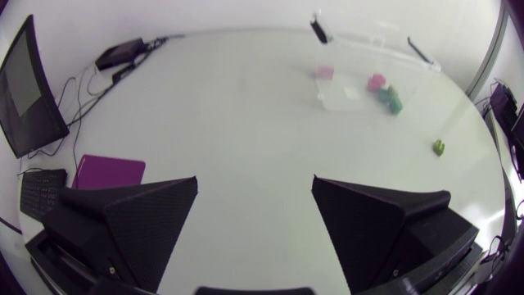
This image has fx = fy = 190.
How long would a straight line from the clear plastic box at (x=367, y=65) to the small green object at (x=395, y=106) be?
18.4 cm.
